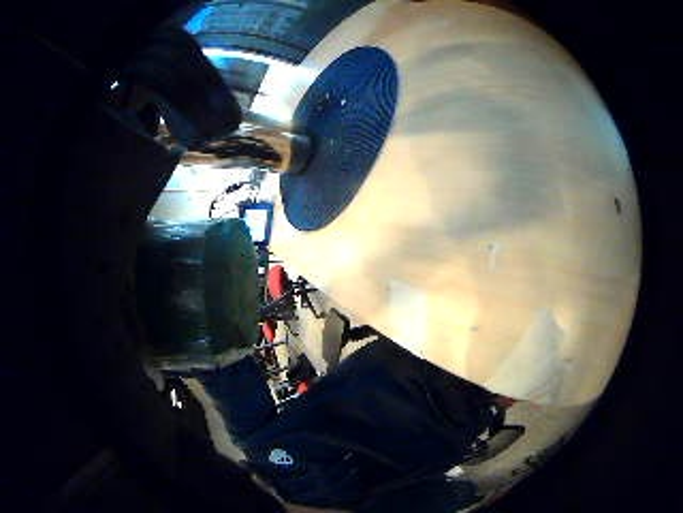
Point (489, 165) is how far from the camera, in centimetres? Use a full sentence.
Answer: In camera coordinates, point (489, 165) has a depth of 8.4 cm.
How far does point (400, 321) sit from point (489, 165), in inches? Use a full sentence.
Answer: The 3D distance between point (489, 165) and point (400, 321) comes to 5.3 in.
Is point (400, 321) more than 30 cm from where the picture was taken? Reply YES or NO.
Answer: NO.
